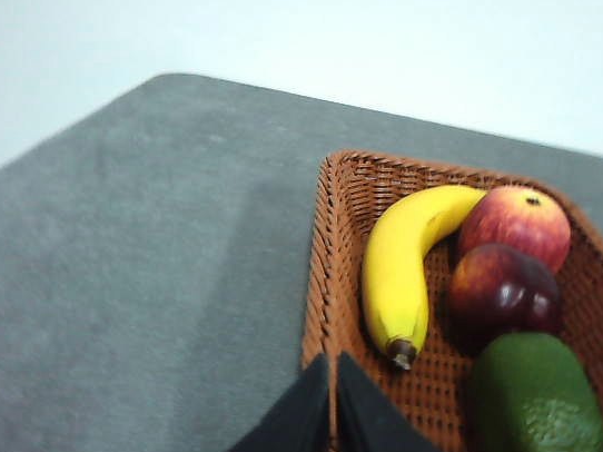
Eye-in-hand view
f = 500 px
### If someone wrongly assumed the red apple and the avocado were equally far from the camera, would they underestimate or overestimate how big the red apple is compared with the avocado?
underestimate

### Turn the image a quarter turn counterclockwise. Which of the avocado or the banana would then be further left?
the banana

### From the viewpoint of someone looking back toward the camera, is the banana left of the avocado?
no

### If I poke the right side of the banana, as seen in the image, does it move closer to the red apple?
no

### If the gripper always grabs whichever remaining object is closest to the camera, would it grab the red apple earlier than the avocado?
no

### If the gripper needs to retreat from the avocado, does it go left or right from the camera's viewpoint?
left

